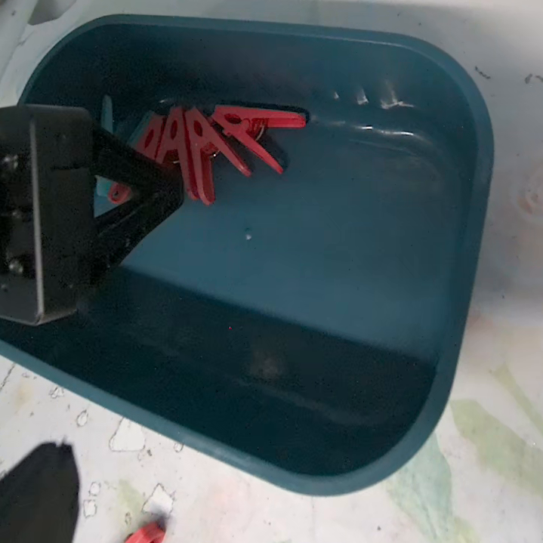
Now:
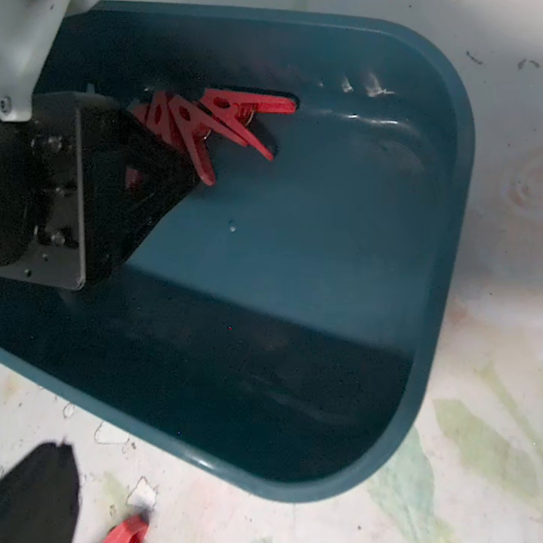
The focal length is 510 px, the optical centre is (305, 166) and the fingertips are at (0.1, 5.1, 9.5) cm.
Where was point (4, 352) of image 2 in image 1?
[26, 356]
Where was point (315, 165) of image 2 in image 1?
[329, 176]
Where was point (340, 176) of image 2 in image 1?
[355, 185]
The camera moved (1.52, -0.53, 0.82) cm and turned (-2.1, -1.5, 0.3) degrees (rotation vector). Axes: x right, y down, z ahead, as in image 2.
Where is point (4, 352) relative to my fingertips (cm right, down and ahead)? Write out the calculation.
Match in image 1: (26, 356)
Lens distortion: small
Corrected for the turn = (26, 356) rotated by (2.1, 1.5, -0.3) degrees = (47, 334)
Disparity in x = 47 - 4 = 43 px
Pixels from centre = 47 - 305 = -258 px
Depth = (focal length * move right - pixels from centre * move ahead) / disparity = (510 * 1.52 - (-258) * 0.82) / 43 = (775.2 - (-211.56)) / 43 = 986.76 / 43 = 22.9 cm
Right of the camera ≈ -13.6 cm
Down from the camera ≈ 7.8 cm
From the fingertips = (right, down, depth) - fingertips = (-13.6, 7.8, 22.9) - (0.1, 5.1, 9.5) = (-13.7, 2.7, 13.4) cm
Between the fingers? no
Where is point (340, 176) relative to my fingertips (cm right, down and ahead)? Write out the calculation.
Match in image 1: (355, 185)
Lens distortion: small
Corrected for the turn = (355, 185) rotated by (2.1, 1.5, -0.3) degrees = (369, 166)
Disparity in x = 369 - 340 = 29 px
Pixels from centre = 369 - 305 = 64 px
Depth = (focal length * move right - pixels from centre * move ahead) / disparity = (510 * 1.52 - 64 * 0.82) / 29 = (775.2 - 52.48) / 29 = 722.72 / 29 = 24.9 cm
Right of the camera = (x - centre x) * depth / focal length = (340 - 305) * 24.9 / 510 = 1.7 cm
Down from the camera = (y - centre y) * depth / focal length = (176 - 166) * 24.9 / 510 = 0.5 cm
From the fingertips = (right, down, depth) - fingertips = (1.7, 0.5, 24.9) - (0.1, 5.1, 9.5) = (1.6, -4.6, 15.4) cm
Between the fingers? no
